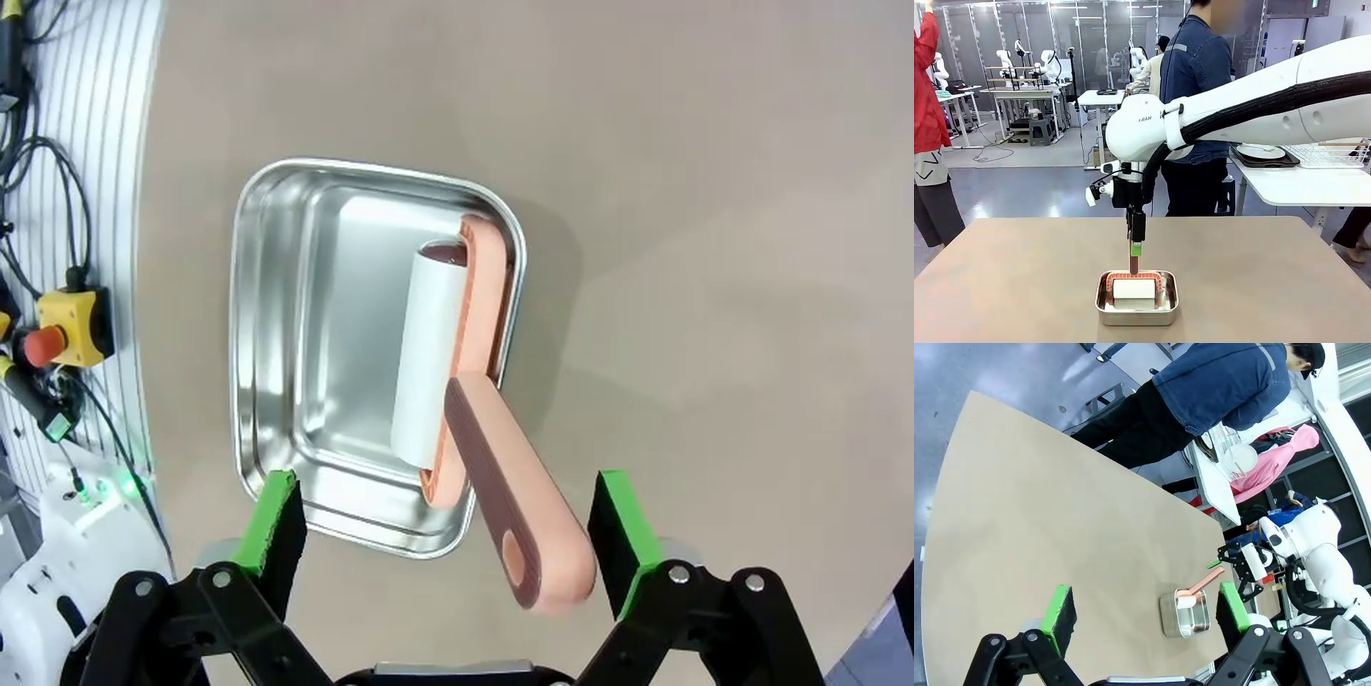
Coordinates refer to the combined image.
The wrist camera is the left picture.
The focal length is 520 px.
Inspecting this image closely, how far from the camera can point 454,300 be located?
214 mm

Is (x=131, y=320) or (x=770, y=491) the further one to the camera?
(x=131, y=320)

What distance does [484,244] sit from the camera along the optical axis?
0.196 m

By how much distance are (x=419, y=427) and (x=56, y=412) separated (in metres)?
0.546

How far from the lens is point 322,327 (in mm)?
280

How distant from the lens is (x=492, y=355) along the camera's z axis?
0.213 metres

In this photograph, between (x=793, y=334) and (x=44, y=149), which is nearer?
(x=793, y=334)

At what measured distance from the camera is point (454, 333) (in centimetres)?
21.7

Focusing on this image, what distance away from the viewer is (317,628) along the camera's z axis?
0.368 metres

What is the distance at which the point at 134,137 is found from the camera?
418 millimetres

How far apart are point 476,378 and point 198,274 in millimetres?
194

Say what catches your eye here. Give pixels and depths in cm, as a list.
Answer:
- white roll (427, 345): 22.4 cm

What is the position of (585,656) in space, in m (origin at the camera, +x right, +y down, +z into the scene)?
(0.093, 0.224, 0.329)

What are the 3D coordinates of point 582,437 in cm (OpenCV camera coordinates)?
(6.7, 4.5, 27.4)

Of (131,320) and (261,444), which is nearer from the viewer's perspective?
(261,444)

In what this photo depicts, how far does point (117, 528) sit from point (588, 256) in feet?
2.076

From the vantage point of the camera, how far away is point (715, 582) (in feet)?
0.301

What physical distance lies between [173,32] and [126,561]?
603 mm
